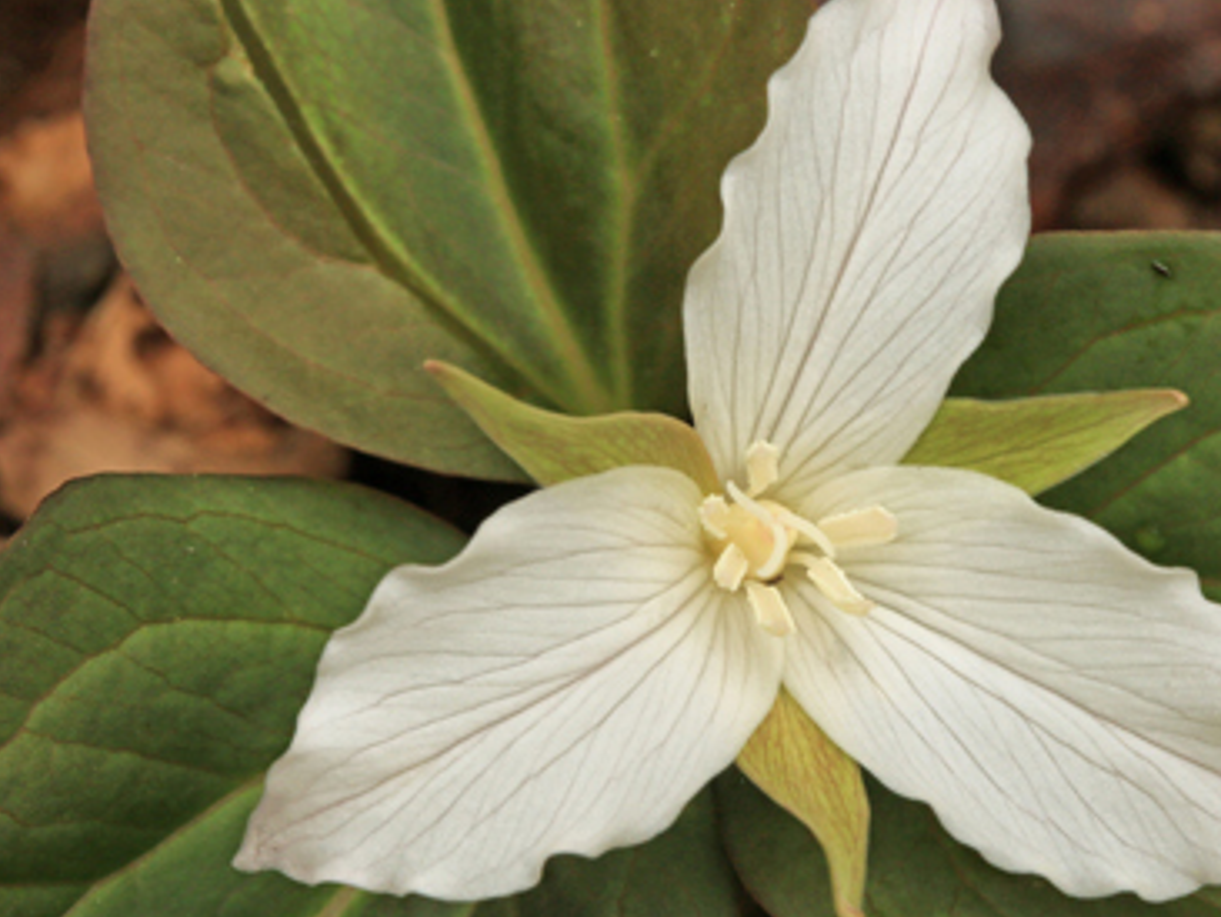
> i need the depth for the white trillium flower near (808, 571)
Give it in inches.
Roughly 7.1 inches from the viewpoint.
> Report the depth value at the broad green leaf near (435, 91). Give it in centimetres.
19.7 centimetres from the camera.
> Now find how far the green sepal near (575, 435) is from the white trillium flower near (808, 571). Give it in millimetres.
It comes to 21 millimetres.
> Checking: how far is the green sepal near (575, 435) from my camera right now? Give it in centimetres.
Looks like 17.6 centimetres.
